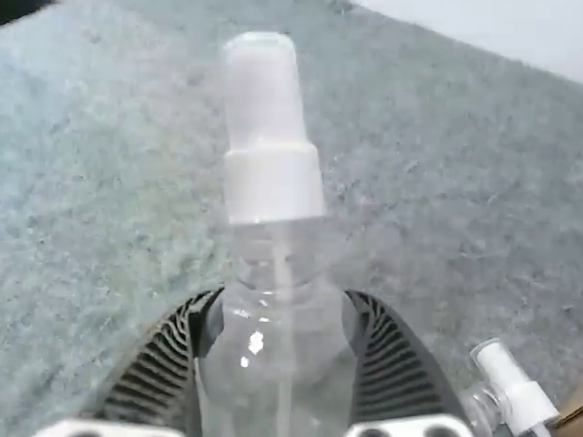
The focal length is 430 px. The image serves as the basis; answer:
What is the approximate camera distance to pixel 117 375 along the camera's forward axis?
3.46 inches

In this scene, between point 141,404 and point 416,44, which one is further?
point 416,44

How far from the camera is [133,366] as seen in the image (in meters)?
0.091

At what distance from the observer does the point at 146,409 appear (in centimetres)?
8.2

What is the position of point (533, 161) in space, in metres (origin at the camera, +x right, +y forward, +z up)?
(0.199, 0.349, 0.047)

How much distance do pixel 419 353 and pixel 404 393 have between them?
0.013m

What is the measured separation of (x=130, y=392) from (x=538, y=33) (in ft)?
1.626

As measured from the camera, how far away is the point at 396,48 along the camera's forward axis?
0.449 m

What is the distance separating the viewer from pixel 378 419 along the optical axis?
79 millimetres

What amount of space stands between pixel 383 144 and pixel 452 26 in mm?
222

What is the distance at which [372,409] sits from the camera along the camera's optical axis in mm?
82

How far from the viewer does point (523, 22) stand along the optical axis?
427 mm

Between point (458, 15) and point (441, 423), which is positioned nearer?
point (441, 423)

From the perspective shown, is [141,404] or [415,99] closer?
[141,404]

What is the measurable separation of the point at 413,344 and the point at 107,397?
6.5 cm

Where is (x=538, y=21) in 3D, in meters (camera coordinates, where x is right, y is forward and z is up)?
(0.246, 0.419, 0.196)

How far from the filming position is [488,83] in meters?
0.414
